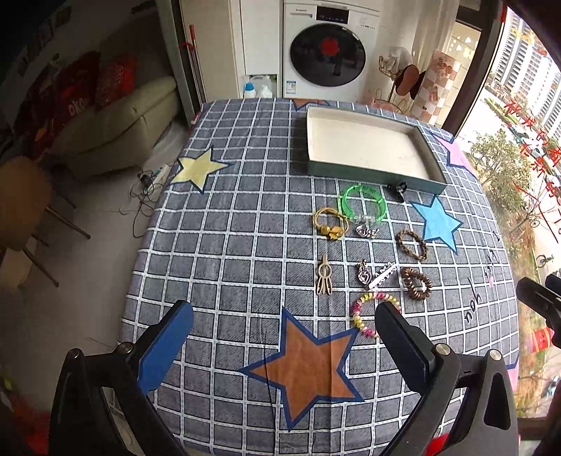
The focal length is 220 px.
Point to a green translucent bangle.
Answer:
(363, 205)

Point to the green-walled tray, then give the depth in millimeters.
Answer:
(371,173), 341 millimeters

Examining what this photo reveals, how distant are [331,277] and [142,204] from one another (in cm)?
114.8

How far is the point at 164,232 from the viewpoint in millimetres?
315

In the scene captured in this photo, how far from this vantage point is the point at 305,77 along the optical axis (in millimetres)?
1163

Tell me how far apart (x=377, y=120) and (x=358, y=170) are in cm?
22.2

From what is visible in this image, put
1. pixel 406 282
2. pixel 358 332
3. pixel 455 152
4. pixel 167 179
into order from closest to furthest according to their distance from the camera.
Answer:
pixel 358 332 → pixel 406 282 → pixel 167 179 → pixel 455 152

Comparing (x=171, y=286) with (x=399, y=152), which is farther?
(x=399, y=152)

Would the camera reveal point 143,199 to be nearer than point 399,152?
No

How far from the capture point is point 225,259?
29.4 cm

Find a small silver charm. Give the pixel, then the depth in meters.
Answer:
(366, 231), 0.310 meters

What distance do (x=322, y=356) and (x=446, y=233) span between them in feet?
1.010

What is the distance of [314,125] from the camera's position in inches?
17.28

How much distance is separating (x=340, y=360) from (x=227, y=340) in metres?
0.144

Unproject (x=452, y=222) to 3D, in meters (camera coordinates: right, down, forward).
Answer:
(0.332, -0.033, 0.327)

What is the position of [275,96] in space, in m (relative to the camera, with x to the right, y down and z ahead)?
(-0.057, -1.059, 1.348)

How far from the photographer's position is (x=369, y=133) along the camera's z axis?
433 mm

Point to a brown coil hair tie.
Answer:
(417,283)

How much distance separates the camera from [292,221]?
323 millimetres

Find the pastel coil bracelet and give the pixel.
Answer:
(371, 315)

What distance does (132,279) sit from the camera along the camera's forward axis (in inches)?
10.70

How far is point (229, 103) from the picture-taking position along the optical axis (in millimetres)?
492

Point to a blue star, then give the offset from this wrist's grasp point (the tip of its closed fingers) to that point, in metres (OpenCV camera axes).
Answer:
(436,223), offset (0.283, -0.065, 0.196)
